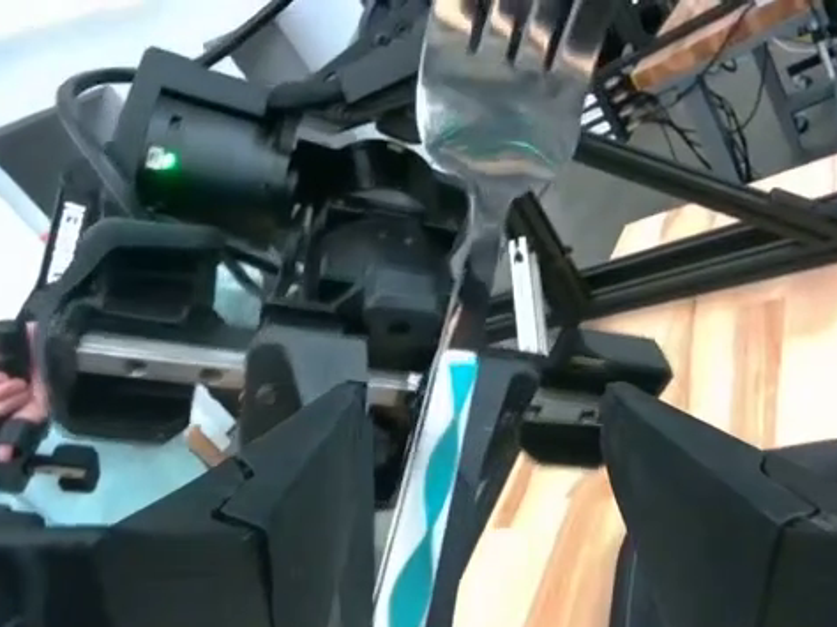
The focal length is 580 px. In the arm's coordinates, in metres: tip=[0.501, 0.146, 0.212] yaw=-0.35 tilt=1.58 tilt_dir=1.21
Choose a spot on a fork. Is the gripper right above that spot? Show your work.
Fork: pixel (486, 106)
Going straight down, the gripper lands at: (495, 411)
Error right in the image ≈ 0.029 m
Error up in the image ≈ 0.012 m
Image right, in the arm's axes = (cos(yaw), sin(yaw)) = (cos(-0.35), sin(-0.35)) = (0.939, -0.343)
Image up, in the arm's axes = (-sin(yaw), cos(yaw)) = (0.343, 0.939)
Move = error right * image right + error up * image up = 0.029 * (0.939, -0.343) + 0.012 * (0.343, 0.939) = (0.031, 0.001) m
Goal = tip + move = (0.501, 0.146) + (0.031, 0.001) = (0.532, 0.147) m
Distance to move = sqrt(0.031^2 + 0.001^2) = 0.031 m
Lined up (within 0.02 m)? 0.031 >= 0.02, so no
